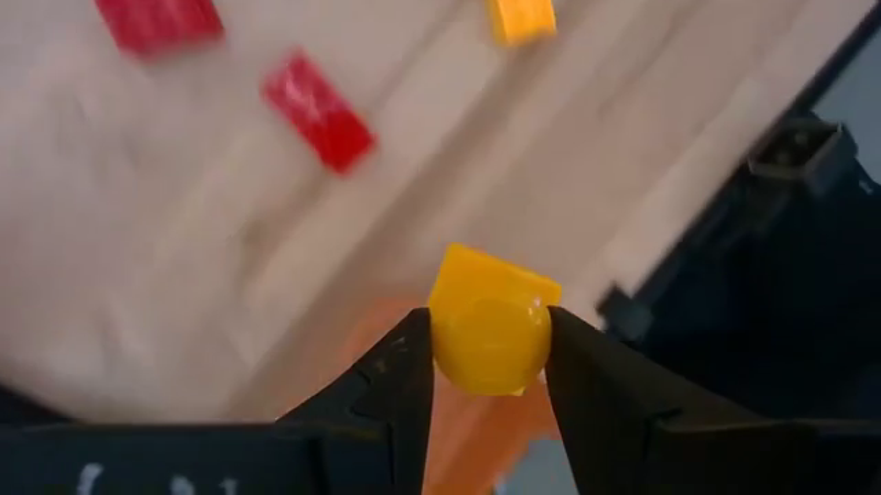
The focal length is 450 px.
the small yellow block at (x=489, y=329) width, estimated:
3 centimetres
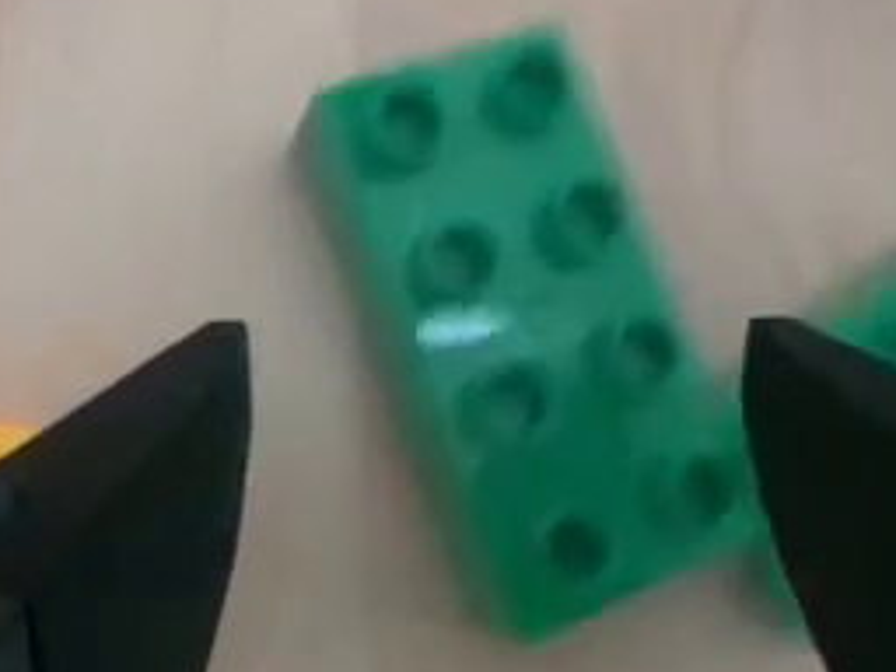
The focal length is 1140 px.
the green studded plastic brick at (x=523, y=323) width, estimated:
3 centimetres
